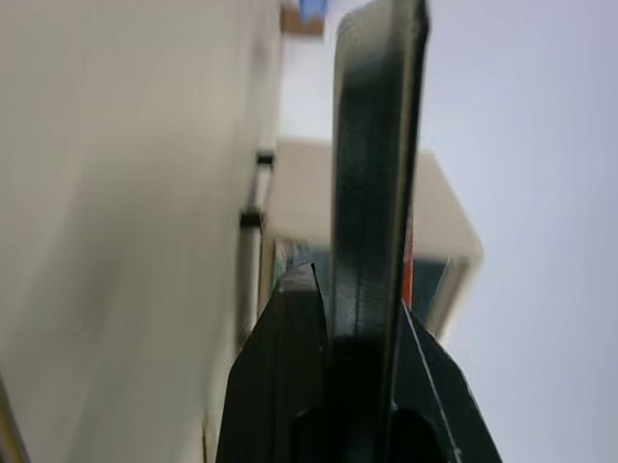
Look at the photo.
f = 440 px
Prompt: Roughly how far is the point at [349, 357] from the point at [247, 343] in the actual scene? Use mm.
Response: 19 mm

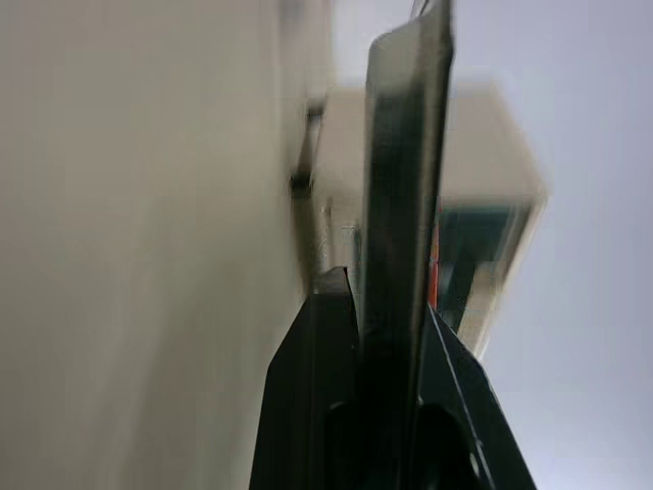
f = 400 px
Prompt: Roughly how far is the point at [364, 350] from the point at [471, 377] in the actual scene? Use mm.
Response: 19 mm

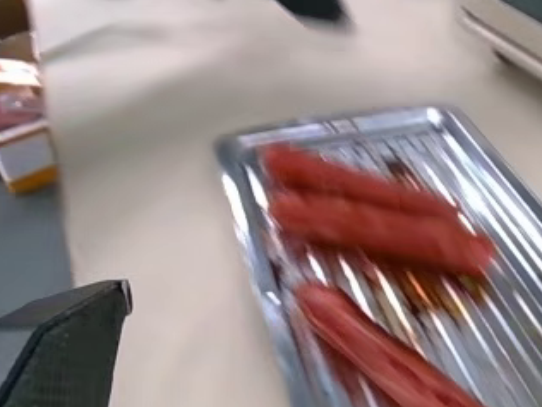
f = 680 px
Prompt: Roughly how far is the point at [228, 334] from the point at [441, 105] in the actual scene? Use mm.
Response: 203 mm

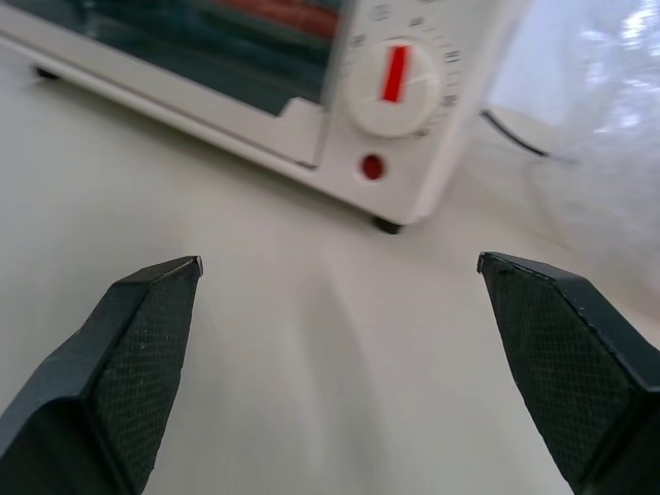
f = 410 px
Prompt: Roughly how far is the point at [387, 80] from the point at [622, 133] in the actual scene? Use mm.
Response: 140 mm

